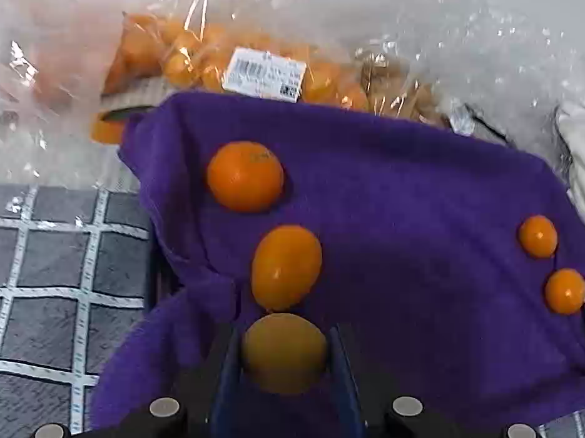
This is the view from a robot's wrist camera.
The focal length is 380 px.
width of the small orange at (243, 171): 1.6 inches
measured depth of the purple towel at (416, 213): 9.8 inches
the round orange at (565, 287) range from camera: 8.5 inches
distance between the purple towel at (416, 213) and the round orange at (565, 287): 5.0 inches
